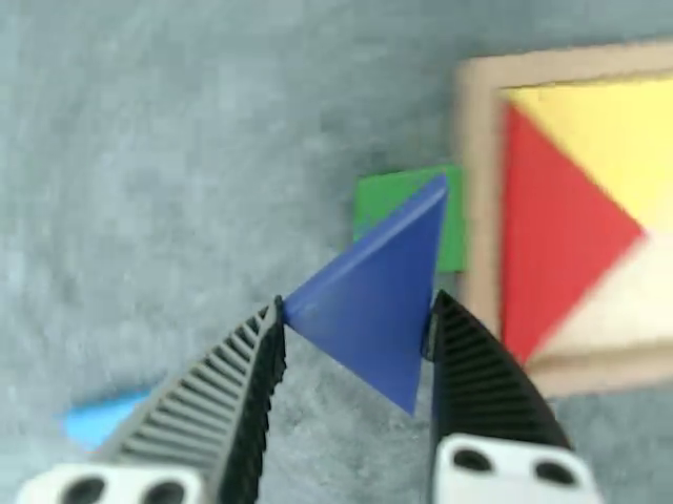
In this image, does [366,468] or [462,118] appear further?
[366,468]

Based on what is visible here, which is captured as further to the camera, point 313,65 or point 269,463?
point 269,463

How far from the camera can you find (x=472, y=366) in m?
0.099

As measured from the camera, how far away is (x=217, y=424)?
84mm

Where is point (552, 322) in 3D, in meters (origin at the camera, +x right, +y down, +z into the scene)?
(0.077, 0.024, 0.169)

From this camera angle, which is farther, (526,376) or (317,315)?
(317,315)

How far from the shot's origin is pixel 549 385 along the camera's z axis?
6.92 inches

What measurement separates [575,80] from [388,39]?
6.0cm

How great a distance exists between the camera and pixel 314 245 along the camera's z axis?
6.60 inches

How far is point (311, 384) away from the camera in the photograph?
18.0cm

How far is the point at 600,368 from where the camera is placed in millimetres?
177

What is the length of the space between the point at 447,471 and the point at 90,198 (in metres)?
0.142

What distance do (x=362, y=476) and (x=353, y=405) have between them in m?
0.031

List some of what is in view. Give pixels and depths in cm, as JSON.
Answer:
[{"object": "square wooden tray", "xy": [477, 211], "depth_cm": 15.8}, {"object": "dark blue triangle", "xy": [372, 294], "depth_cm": 11.2}, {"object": "green square", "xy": [380, 197], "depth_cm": 15.4}]

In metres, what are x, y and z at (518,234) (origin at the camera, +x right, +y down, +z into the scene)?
(0.061, -0.007, 0.160)

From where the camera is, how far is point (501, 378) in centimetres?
9.4

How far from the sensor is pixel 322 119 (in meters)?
0.157

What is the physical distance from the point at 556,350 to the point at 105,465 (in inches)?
6.28
